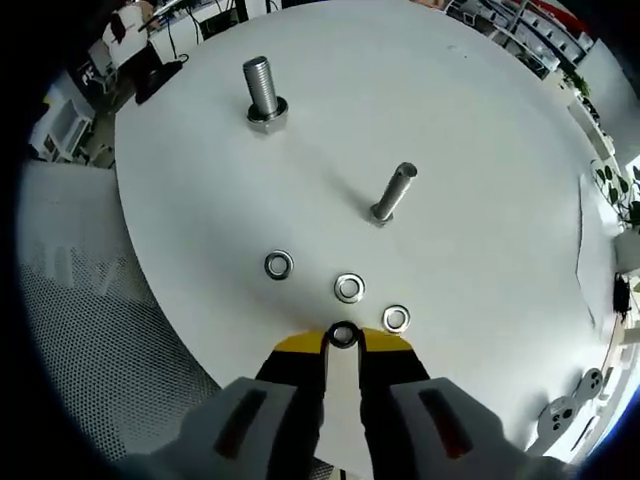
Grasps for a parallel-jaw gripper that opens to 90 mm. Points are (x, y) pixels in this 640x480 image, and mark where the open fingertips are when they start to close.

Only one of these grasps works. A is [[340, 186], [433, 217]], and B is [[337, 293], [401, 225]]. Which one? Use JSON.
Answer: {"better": "A", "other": "finger_hits_object"}

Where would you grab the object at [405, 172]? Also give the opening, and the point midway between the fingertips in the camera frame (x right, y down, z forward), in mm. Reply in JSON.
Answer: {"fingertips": [[382, 236], [394, 166]], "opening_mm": 46, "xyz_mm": [30, -22, 114]}

